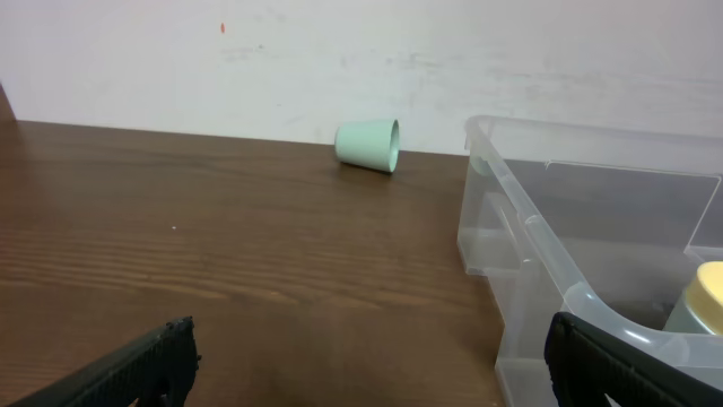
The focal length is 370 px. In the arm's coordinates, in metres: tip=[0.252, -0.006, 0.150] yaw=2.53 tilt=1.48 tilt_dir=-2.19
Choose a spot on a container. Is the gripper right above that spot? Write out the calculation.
Container: pixel (591, 219)
Where the gripper would land: below the image
Error right in the image ≈ 0.267 m
Error up in the image ≈ 0.278 m
Image right, in the arm's axes = (cos(yaw), sin(yaw)) = (cos(2.53), sin(2.53)) = (-0.819, 0.574)
Image up, in the arm's axes = (-sin(yaw), cos(yaw)) = (-0.574, -0.819)
Move = error right · image right + error up · image up = 0.267 · (-0.819, 0.574) + 0.278 · (-0.574, -0.819) = (-0.378, -0.074) m
New position = tip + move = (0.252, -0.006) + (-0.378, -0.074) = (-0.126, -0.080) m
Length of the move = √((-0.378)² + (-0.074)²) = 0.385 m
Lined up (within 0.02 m)? 0.385 ≥ 0.02, so no
